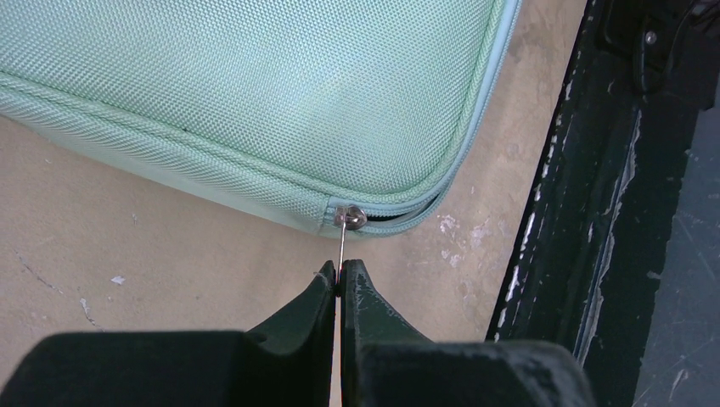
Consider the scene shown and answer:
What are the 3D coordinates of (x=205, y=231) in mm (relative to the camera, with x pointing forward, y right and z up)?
(223, -99, -15)

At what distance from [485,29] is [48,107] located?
0.594ft

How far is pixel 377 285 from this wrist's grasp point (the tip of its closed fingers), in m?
0.095

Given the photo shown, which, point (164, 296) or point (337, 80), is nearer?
point (337, 80)

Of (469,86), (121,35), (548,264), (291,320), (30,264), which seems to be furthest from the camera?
(548,264)

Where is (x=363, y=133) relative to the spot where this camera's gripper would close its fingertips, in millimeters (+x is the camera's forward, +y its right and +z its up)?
(7, 7, 56)

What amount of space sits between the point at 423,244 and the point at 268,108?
5.63 inches

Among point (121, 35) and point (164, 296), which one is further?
point (164, 296)

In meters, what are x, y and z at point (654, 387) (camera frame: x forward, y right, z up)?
(0.257, 0.205, -0.129)

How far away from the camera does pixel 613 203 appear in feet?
0.888

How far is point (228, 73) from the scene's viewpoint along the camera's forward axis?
145 mm

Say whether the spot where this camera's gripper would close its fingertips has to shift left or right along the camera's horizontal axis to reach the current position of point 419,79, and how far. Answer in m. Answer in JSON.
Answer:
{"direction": "right", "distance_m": 0.031}

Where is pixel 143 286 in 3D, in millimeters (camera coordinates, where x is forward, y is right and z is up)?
(214, -131, -47)

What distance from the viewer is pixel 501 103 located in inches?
10.66

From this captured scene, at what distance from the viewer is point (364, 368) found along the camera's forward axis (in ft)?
0.107

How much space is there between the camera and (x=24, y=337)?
20.0cm

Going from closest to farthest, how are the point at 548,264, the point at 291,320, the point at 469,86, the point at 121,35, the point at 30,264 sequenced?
the point at 291,320 → the point at 121,35 → the point at 469,86 → the point at 30,264 → the point at 548,264

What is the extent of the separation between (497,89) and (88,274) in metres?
0.295

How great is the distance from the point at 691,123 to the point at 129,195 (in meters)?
0.415

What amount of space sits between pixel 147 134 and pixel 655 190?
335 mm

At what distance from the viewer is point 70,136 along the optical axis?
0.140 m

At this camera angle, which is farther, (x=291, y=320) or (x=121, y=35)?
(x=121, y=35)

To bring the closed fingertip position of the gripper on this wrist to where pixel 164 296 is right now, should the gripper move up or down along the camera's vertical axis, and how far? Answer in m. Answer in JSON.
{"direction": "down", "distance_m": 0.028}

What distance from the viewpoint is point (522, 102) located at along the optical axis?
274 millimetres

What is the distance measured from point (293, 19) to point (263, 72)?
2.6 centimetres

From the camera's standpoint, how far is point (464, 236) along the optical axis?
254 mm

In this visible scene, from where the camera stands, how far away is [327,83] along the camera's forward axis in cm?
15.2
